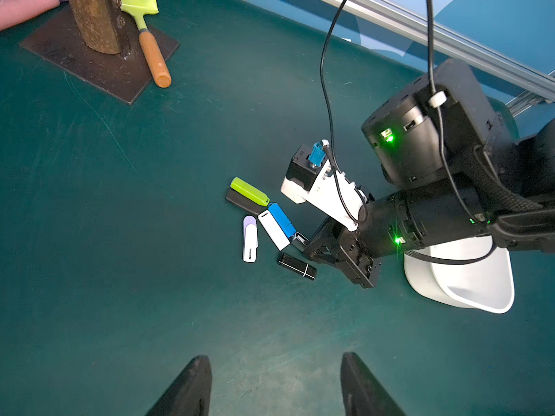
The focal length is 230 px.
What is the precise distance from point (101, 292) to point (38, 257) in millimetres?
71

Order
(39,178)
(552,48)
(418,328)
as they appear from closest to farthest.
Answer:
1. (39,178)
2. (418,328)
3. (552,48)

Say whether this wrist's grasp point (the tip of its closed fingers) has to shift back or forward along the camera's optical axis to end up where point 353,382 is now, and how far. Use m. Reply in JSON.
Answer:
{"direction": "back", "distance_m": 0.020}

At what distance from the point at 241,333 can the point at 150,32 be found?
1.421ft

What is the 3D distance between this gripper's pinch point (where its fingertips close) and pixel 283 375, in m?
0.221

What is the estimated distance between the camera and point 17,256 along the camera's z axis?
0.235 m

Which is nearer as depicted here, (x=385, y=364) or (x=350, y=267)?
(x=350, y=267)

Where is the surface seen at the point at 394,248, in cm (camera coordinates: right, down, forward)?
(10.9, 3.6, 21.5)

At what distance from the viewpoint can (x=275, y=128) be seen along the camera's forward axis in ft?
1.266

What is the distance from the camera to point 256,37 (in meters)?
0.441

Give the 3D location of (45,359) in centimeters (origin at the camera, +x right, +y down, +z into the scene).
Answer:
(-22.0, 13.5, 21.6)

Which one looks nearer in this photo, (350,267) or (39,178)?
(350,267)

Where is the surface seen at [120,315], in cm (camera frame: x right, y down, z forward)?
(-16.6, 10.7, 24.4)

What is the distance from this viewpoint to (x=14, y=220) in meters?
0.244

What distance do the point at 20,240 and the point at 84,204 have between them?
6.3cm

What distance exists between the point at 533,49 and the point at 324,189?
29.71 inches

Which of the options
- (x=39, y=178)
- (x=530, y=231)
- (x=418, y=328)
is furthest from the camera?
(x=418, y=328)

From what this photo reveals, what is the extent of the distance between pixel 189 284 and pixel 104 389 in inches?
4.57

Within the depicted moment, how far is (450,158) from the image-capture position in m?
0.161

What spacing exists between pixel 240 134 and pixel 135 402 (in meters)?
0.327

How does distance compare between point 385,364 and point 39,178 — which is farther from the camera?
point 385,364

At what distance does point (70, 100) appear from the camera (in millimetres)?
301

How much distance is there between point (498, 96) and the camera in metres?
0.660

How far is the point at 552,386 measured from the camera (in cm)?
38.9

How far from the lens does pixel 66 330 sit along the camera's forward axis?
22.8 cm

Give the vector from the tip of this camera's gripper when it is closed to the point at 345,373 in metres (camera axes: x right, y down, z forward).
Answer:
(0.024, 0.002, -0.011)

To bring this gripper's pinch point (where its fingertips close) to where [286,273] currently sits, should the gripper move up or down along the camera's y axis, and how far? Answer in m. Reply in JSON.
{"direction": "down", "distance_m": 0.029}
